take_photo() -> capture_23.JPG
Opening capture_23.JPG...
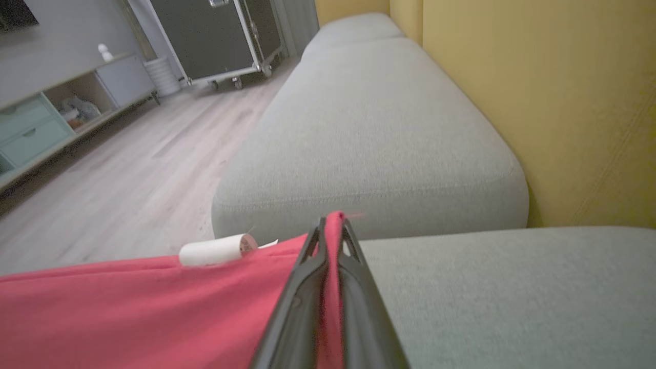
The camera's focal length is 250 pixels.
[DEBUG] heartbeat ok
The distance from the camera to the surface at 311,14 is 2797 millimetres.
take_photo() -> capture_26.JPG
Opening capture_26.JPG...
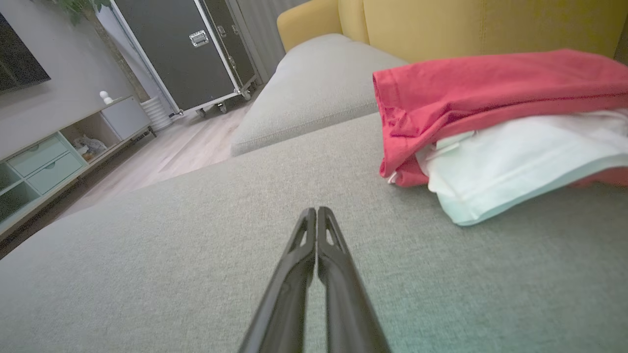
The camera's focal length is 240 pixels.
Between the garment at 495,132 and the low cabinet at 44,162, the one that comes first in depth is the garment.
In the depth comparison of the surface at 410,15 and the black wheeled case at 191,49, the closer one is the surface at 410,15.
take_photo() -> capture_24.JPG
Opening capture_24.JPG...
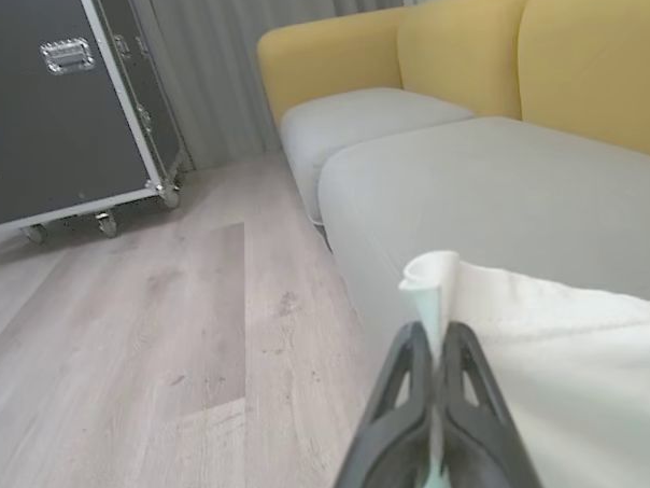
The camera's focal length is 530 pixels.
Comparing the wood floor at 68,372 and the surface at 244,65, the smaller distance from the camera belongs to the wood floor at 68,372.
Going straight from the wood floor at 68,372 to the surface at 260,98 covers 2348 millimetres.
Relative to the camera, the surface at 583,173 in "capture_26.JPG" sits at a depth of 125 millimetres.
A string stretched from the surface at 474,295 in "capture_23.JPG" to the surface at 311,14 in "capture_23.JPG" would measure 3426 millimetres.
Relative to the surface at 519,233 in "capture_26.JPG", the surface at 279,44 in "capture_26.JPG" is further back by 3020 millimetres.
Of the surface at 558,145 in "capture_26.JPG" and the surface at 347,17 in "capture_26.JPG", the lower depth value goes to the surface at 558,145 in "capture_26.JPG".
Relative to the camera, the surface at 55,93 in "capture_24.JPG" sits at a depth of 2207 millimetres.
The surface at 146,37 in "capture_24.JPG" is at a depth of 3213 millimetres.
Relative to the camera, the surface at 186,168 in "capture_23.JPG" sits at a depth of 1324 millimetres.
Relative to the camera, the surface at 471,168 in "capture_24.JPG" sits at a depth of 928 millimetres.
